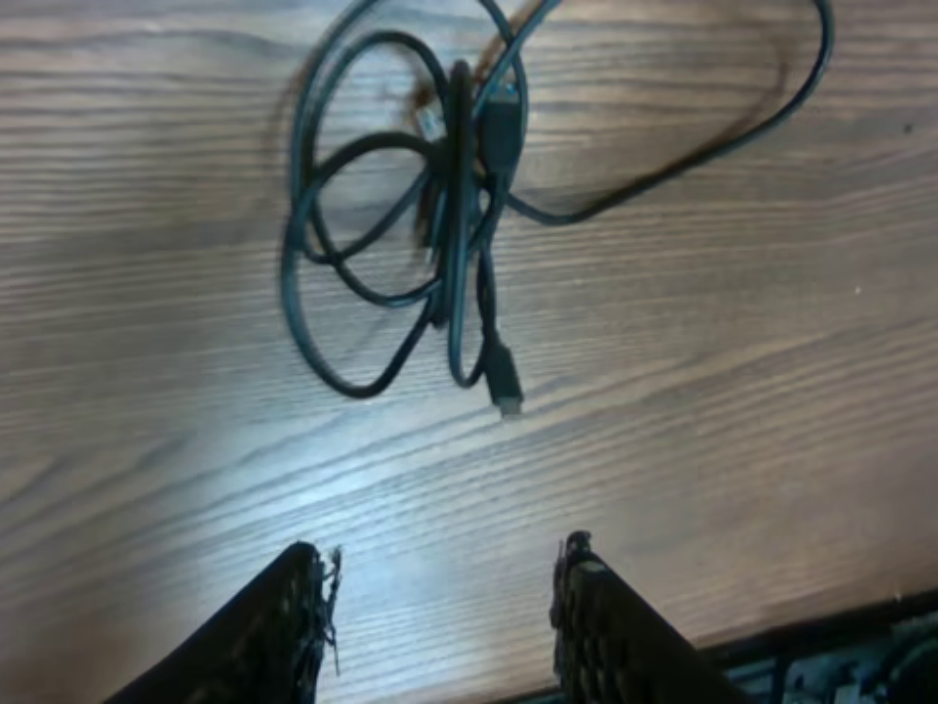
The black connector at [501, 368] left of the gripper? Yes or no? -> No.
Along the viewing direction, how far away is the black connector at [501, 368]? Reply in plain English. -> It's 29.7 centimetres away.
